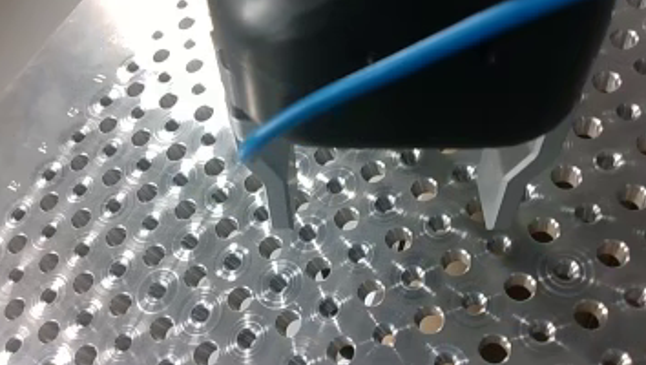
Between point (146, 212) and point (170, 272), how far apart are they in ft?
0.095

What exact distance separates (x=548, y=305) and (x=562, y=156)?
5.0 centimetres

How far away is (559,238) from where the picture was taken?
16.6 centimetres

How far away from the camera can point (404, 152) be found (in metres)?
0.195

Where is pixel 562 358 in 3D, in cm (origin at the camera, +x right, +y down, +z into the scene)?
(6.6, 4.9, 15.0)

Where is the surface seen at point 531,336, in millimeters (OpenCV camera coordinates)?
(60, 44, 156)

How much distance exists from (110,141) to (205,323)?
97 millimetres

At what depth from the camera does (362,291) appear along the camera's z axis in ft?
0.577

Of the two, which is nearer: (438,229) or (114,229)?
(438,229)

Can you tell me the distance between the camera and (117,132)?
0.241 m

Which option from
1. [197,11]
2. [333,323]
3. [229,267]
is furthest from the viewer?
[197,11]

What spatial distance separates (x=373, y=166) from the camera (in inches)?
7.80

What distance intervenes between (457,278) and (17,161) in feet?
0.643

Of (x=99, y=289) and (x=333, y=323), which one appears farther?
(x=99, y=289)

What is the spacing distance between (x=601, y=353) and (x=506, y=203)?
0.159 feet

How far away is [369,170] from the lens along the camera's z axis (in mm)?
199

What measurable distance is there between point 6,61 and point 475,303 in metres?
0.260

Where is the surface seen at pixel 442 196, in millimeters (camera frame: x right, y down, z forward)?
(40, 5, 184)

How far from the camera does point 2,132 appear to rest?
10.29 inches

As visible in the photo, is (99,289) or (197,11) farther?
(197,11)

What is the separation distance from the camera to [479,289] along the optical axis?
0.165 metres

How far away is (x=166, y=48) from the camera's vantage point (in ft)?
0.848

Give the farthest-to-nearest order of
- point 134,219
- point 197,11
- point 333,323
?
point 197,11, point 134,219, point 333,323
